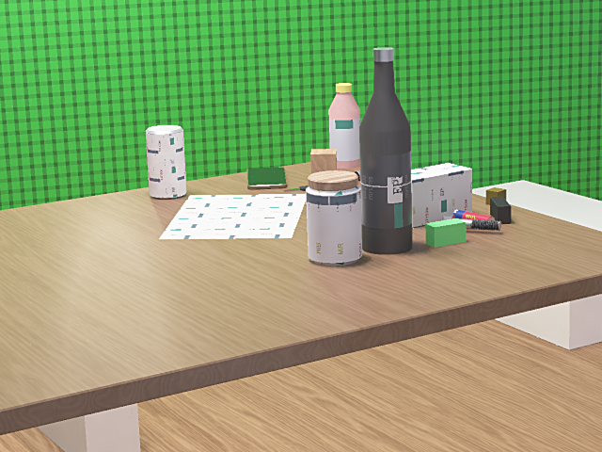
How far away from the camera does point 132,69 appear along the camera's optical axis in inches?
183.34

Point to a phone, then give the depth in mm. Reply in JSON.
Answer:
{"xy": [266, 178], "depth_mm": 2637}

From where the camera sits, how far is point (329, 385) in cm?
407.8

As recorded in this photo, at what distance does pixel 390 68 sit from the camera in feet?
6.888

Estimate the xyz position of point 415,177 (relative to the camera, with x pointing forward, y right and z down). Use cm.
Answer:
(228.2, 18.1, -7.7)

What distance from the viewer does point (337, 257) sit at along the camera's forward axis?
2.085 meters

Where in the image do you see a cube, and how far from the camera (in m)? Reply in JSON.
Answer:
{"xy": [324, 160], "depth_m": 2.648}

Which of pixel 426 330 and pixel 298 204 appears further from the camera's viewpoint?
pixel 298 204

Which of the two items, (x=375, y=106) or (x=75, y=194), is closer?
(x=375, y=106)

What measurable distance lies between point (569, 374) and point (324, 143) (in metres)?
1.260

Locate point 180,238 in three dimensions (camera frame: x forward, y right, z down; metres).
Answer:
(2.272, -0.190, 0.020)

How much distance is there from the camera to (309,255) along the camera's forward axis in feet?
6.925

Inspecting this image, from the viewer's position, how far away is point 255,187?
2586 millimetres

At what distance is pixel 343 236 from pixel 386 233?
84mm

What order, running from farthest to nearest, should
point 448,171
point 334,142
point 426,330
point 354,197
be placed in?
point 334,142 > point 448,171 > point 354,197 > point 426,330

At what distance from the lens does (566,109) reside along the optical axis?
510.9 centimetres

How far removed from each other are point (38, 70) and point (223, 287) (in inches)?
107.55

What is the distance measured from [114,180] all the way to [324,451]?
147.1cm

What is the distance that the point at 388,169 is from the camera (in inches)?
83.05
